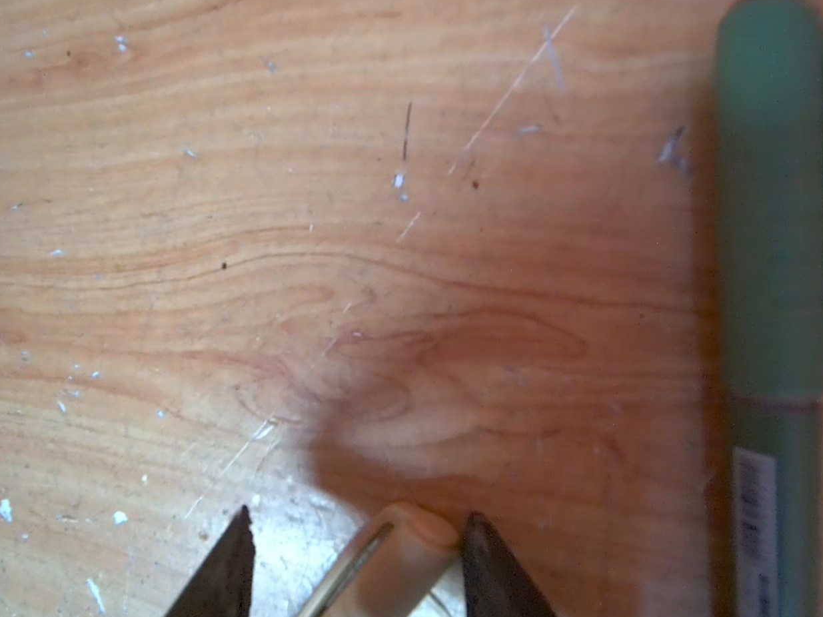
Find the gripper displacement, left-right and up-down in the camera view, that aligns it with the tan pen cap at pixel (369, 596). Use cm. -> 0.1 centimeters right and 1.0 centimeters down, then it's aligned.
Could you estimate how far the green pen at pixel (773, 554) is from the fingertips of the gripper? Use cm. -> 7.0 centimeters in a straight line.
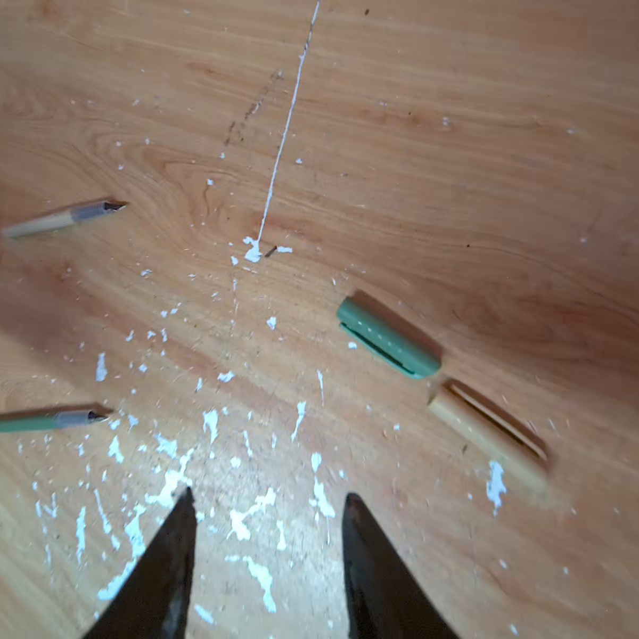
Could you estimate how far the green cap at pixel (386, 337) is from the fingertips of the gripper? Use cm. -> 11.9 centimeters in a straight line.
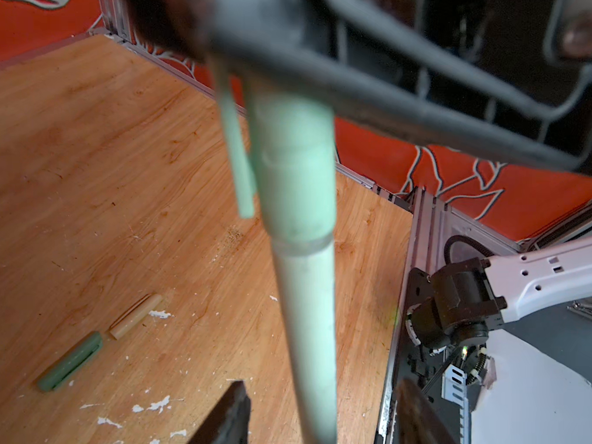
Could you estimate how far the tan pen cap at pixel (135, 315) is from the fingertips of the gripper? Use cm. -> 31.1 centimeters in a straight line.
